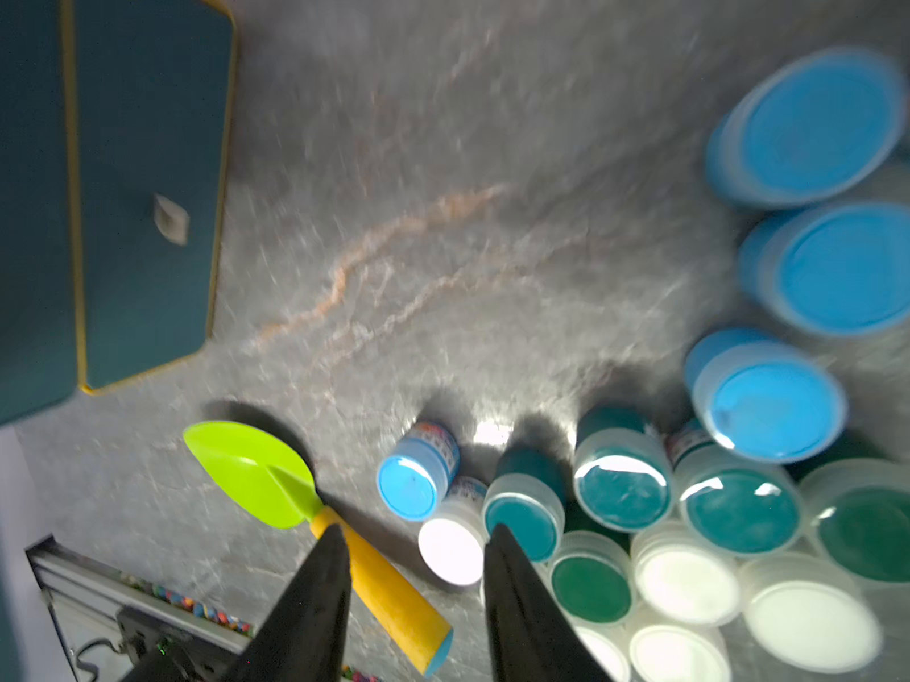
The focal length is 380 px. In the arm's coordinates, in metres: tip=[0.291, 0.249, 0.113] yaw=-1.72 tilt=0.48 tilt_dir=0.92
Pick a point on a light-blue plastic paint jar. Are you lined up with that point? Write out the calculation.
Light-blue plastic paint jar: at (809, 133)
Where the gripper would land: (501, 395)
Error right in the image ≈ 0.083 m
Error up in the image ≈ 0.096 m
Image right, in the arm's axes = (cos(yaw), sin(yaw)) = (cos(-1.72), sin(-1.72)) = (-0.149, -0.989)
Image up, in the arm's axes = (-sin(yaw), cos(yaw)) = (0.989, -0.149)
Move = error right × image right + error up × image up = 0.083 × (-0.149, -0.989) + 0.096 × (0.989, -0.149) = (0.083, -0.096) m
New position = tip + move = (0.291, 0.249) + (0.083, -0.096) = (0.374, 0.153) m
Length of the move = √(0.083² + (-0.096)²) = 0.127 m
Lined up (within 0.02 m)? 0.127 ≥ 0.02, so no
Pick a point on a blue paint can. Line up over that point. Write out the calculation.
Blue paint can: at (771, 406)
Where the gripper would land: (501, 395)
Error right in the image ≈ 0.087 m
Error up in the image ≈ 0.025 m (measured parallel to the ground, though from here the point appears below the landing spot)
Image right, in the arm's axes = (cos(yaw), sin(yaw)) = (cos(-1.72), sin(-1.72)) = (-0.149, -0.989)
Image up, in the arm's axes = (-sin(yaw), cos(yaw)) = (0.989, -0.149)
Move = error right × image right + error up × image up = 0.087 × (-0.149, -0.989) + 0.025 × (0.989, -0.149) = (0.012, -0.090) m
New position = tip + move = (0.291, 0.249) + (0.012, -0.090) = (0.303, 0.159) m
Length of the move = √(0.012² + (-0.090)²) = 0.091 m
Lined up already (within 0.02 m)? 0.091 ≥ 0.02, so no
